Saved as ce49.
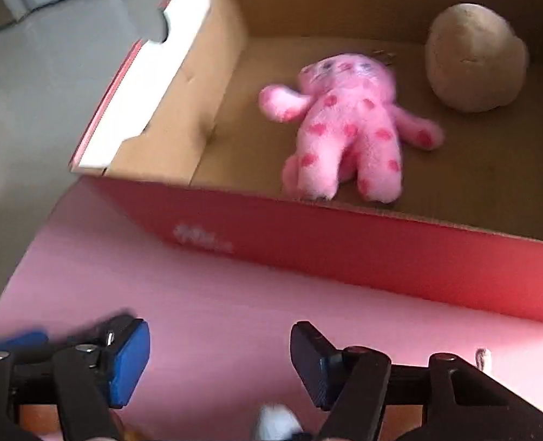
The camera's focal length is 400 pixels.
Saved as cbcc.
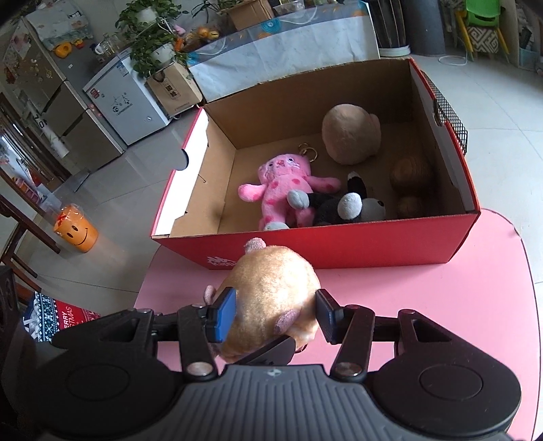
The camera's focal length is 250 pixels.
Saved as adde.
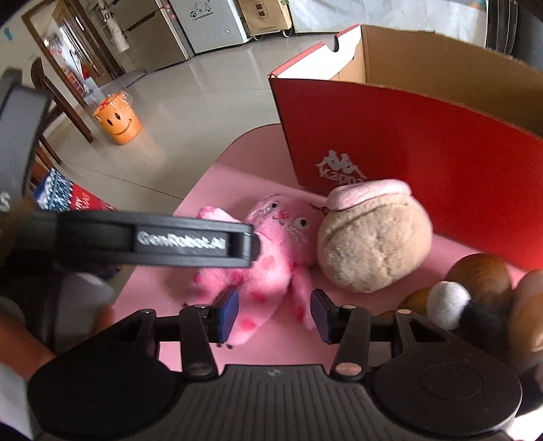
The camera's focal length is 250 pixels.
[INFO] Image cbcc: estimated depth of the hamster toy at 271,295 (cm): 12.6
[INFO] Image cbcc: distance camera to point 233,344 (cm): 12.8
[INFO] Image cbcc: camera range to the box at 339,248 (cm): 22.6
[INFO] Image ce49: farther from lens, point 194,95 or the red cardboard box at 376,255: point 194,95
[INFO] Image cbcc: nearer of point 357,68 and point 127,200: point 357,68
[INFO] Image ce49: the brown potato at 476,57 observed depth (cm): 23.6
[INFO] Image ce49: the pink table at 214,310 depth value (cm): 26.2
